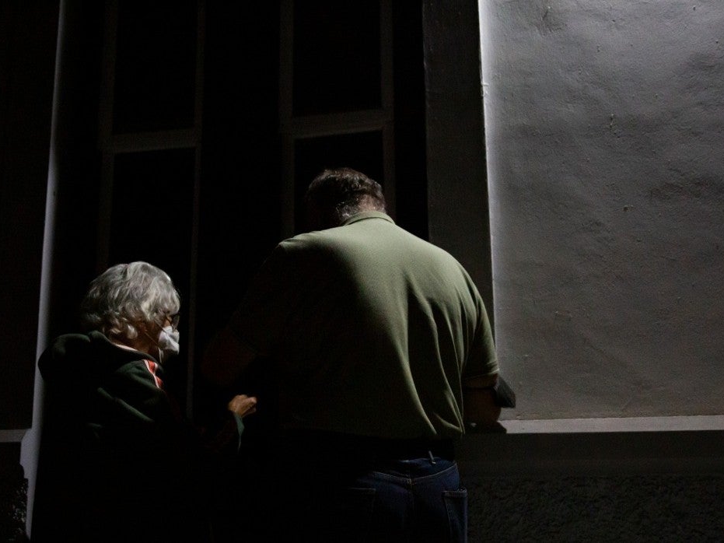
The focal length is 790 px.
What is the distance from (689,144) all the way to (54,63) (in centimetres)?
253

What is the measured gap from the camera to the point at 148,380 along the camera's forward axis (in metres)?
2.40

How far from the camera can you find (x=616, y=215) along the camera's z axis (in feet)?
9.42

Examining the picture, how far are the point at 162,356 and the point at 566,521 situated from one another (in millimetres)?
1488

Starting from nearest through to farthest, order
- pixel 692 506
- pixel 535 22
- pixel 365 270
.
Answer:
1. pixel 365 270
2. pixel 692 506
3. pixel 535 22

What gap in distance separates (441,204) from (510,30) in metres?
0.75

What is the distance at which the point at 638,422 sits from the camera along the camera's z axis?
8.69 feet

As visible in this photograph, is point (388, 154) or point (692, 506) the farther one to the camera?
point (388, 154)

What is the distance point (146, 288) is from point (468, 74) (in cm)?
144

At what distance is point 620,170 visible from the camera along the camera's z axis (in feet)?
9.52

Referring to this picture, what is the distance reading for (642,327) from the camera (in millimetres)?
2782

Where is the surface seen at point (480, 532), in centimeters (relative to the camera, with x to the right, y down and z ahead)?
(39, 86, 261)

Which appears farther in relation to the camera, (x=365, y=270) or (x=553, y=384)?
(x=553, y=384)

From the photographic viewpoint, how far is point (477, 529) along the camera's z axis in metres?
2.61

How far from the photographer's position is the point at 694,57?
2974 mm

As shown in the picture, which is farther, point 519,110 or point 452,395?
point 519,110

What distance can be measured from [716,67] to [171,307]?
218 cm

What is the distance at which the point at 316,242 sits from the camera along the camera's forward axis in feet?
7.00

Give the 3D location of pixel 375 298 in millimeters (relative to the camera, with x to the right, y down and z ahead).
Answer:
(35, 71, 2081)

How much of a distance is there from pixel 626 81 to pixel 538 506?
5.20 ft

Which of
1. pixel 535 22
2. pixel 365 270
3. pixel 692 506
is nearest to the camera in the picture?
pixel 365 270

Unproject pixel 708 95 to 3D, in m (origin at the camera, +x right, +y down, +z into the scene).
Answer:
(1.28, -0.65, 2.93)

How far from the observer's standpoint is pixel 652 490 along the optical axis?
2574mm
